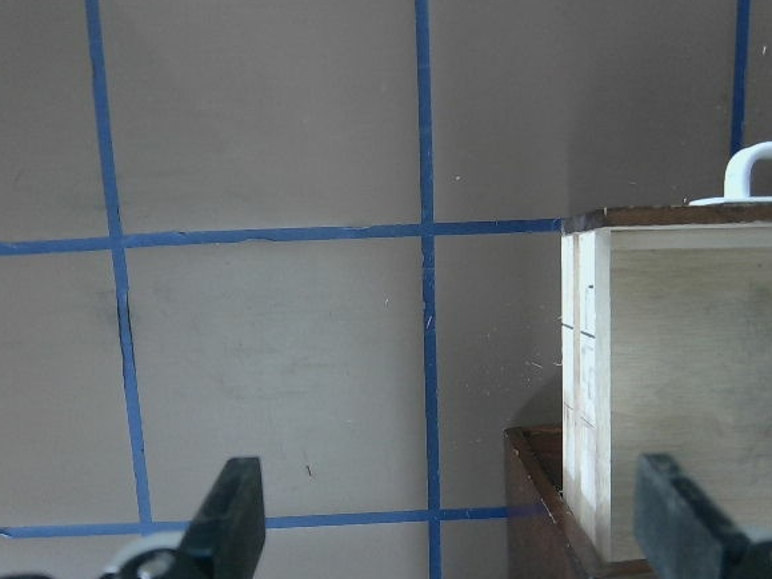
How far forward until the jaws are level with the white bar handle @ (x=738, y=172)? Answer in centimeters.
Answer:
20.2 centimeters
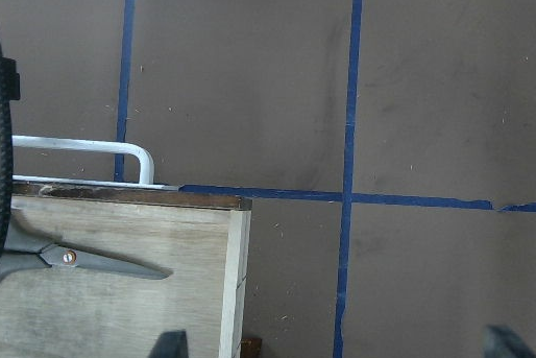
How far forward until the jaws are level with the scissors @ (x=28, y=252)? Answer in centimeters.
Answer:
22.5 centimeters
